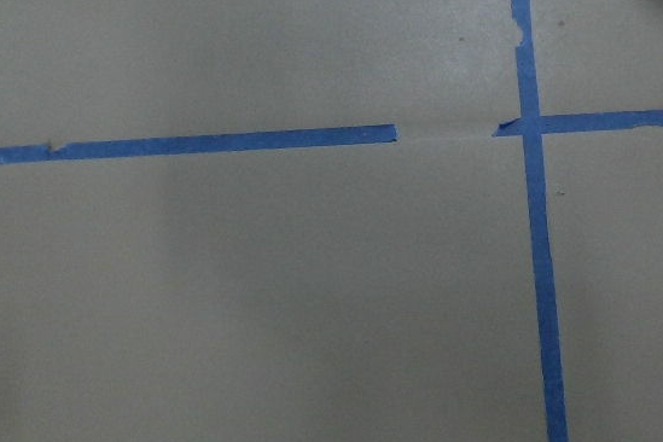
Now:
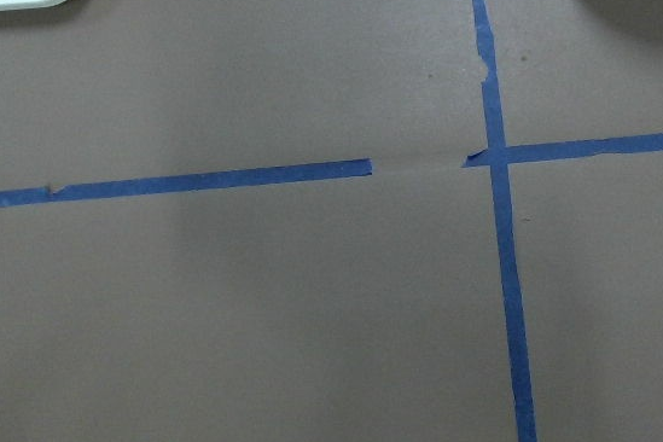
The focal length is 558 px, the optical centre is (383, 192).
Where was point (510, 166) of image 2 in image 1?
[544, 136]
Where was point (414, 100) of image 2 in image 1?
[443, 64]
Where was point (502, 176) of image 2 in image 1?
[536, 147]
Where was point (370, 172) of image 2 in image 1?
[394, 138]
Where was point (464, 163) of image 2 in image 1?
[495, 132]
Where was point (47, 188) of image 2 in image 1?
[47, 146]
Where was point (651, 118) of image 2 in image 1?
out of view
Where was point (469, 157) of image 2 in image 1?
[500, 126]
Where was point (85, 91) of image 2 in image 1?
[89, 43]
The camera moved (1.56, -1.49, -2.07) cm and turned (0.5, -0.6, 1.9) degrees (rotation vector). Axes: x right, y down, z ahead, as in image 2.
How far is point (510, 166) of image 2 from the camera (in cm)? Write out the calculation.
Same point in image 1: (544, 136)
Lens distortion: small
Without the rotation = (544, 136) rotated by (-0.5, 0.6, -1.9) degrees = (548, 135)
Disparity in x = 548 - 510 = 38 px
Pixels from centre = 548 - 383 = 165 px
Depth = (focal length * move right - pixels from centre * move ahead) / disparity = (558 * 1.56 - 165 * (-2.07)) / 38 = (870.48 - (-341.55)) / 38 = 1212.03 / 38 = 31.9 cm
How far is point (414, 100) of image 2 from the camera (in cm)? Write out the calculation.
Same point in image 1: (443, 64)
Lens distortion: small
Without the rotation = (443, 64) rotated by (-0.5, 0.6, -1.9) degrees = (445, 67)
Disparity in y = 67 - 100 = -33 px
Pixels from centre = 67 - 192 = -125 px
Depth = (focal length * move down - pixels from centre * move ahead) / disparity = (558 * (-1.49) - (-125) * (-2.07)) / (-33) = (-831.42 - 258.75) / (-33) = -1090.17 / (-33) = 33.0 cm
